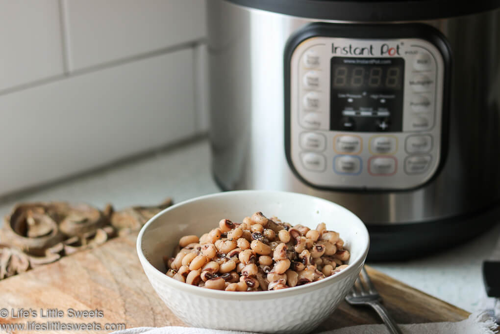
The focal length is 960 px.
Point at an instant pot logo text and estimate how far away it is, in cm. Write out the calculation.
Position in the image: (365, 50)
Edge pixels: (331, 49), (399, 50)
Span in pixels = sqrt((399 - 331)^2 + (50 - 49)^2) = 68 px
True span: about 5.5 cm
Depth = focal length * true span / span in pixels = 960 * 5.5 / 68 = 77.6 cm
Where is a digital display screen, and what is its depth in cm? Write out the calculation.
Position in the image: (367, 94)
Edge pixels: (348, 129), (387, 57)
Span in pixels = sqrt((387 - 348)^2 + (129 - 57)^2) = 82 px
True span: about 6.8 cm
Depth = focal length * true span / span in pixels = 960 * 6.8 / 82 = 79.6 cm
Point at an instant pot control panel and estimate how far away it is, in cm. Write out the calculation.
Position in the image: (366, 106)
Edge pixels: (354, 187), (376, 25)
Span in pixels = sqrt((376 - 354)^2 + (187 - 25)^2) = 163 px
True span: about 13.6 cm
Depth = focal length * true span / span in pixels = 960 * 13.6 / 163 = 80.1 cm
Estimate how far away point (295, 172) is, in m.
0.838
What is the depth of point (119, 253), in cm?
81.2
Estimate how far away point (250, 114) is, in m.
0.857
